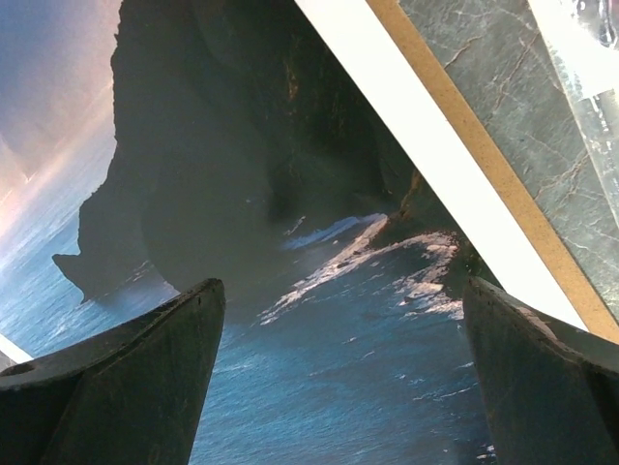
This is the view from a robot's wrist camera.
Q: Please report the distance between the lens and the spot at pixel (200, 112). I need it in metres.
A: 0.152 meters
Q: How far does the camera sit from the spot at pixel (246, 402), in metres?
A: 0.241 meters
Q: the spot at pixel (344, 158) vs the spot at pixel (559, 115), which is further away
A: The spot at pixel (344, 158)
Q: Camera distance of the spot at pixel (282, 201), in metres?
A: 0.161 meters
Q: Distance, the spot at pixel (559, 115) to the spot at pixel (246, 402), in metres?
A: 0.211 meters
Q: camera to the spot at pixel (321, 446) distance pls
I need it in metres.
A: 0.243 meters
Q: At what distance from the camera does the spot at pixel (264, 440) appear, in metres?
A: 0.256 meters
